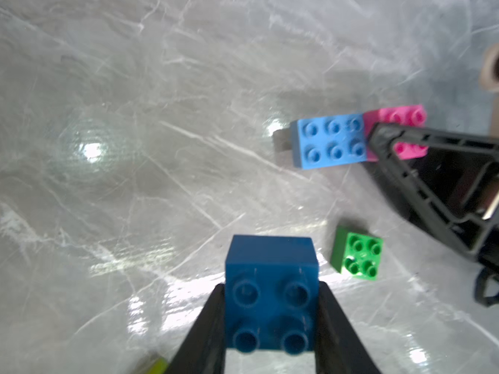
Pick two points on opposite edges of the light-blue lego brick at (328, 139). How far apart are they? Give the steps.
Physical size ≈ 3.2 cm
Edges: (326, 117), (331, 165)
Size in pixels = √((331 - 326)² + (165 - 117)²) = 48 px
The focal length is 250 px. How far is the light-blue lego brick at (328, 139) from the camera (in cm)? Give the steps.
Distance = focal length · physical size / size in pixels = 250 · 3.2 / 48 = 16.7 cm
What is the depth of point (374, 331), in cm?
21.8
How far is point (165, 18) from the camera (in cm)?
18.6
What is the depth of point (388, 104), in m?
0.224
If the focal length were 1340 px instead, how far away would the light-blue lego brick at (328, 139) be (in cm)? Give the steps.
Distance = focal length · physical size / size in pixels = 1340 · 3.2 / 48 = 89.3 cm
